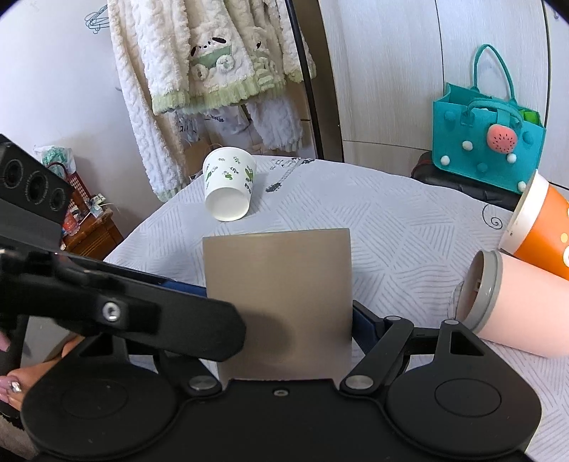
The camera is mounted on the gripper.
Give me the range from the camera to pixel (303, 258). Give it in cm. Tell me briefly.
Relative to the camera, pixel (303, 258) sits at a depth of 10.2cm.

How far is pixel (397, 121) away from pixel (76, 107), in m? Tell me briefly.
The distance separating pixel (397, 121) and pixel (76, 107) is roughly 1.408m.

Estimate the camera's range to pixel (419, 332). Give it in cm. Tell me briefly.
Relative to the camera, pixel (419, 332) sits at a depth of 8.3cm.

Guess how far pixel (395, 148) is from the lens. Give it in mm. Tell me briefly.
In camera coordinates, pixel (395, 148) has a depth of 776mm.

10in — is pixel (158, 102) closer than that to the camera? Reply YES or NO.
NO.

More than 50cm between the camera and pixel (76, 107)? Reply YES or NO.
YES.

